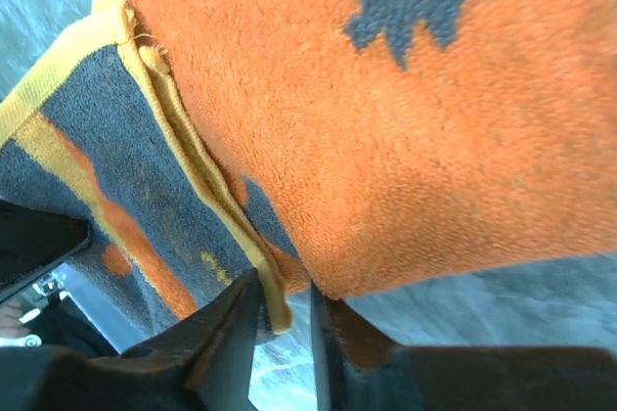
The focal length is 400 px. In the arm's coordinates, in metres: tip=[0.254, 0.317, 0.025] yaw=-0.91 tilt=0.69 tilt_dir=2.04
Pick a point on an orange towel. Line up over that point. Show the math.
Orange towel: at (423, 131)
Spot straight below the gripper: (283, 278)
Gap right in the image ≈ 0.037 m
Gap up in the image ≈ 0.072 m
Image right, in the arm's axes = (cos(yaw), sin(yaw)) = (cos(-0.91), sin(-0.91)) = (0.614, -0.790)
Image up, in the arm's axes = (-sin(yaw), cos(yaw)) = (0.790, 0.614)
Move = gap right × image right + gap up × image up = 0.037 × (0.614, -0.790) + 0.072 × (0.790, 0.614) = (0.080, 0.015) m
New position = tip + move = (0.254, 0.317) + (0.080, 0.015) = (0.334, 0.332) m
Distance to move = √(0.080² + 0.015²) = 0.081 m
Lined up already (within 0.02 m)? 0.081 ≥ 0.02, so no
